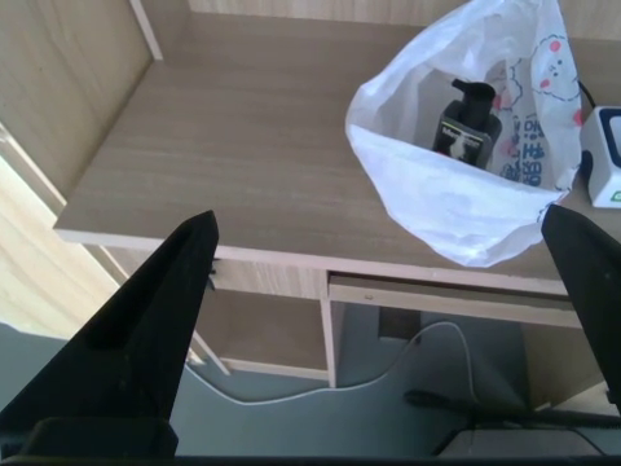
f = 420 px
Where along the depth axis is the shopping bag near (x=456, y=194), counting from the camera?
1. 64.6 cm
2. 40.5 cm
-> 2.
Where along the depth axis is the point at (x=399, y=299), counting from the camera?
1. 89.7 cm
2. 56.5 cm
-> 2.
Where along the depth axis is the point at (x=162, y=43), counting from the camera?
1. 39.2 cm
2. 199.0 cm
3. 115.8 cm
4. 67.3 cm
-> 4.
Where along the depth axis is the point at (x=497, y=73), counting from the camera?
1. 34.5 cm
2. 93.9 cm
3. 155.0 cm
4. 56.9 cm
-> 4.
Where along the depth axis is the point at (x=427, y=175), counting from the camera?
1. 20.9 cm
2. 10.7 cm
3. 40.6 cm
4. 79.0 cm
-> 3.
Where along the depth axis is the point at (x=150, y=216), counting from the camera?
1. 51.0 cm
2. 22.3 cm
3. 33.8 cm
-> 1.
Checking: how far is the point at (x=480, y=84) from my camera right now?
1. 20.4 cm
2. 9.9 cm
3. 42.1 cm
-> 3.
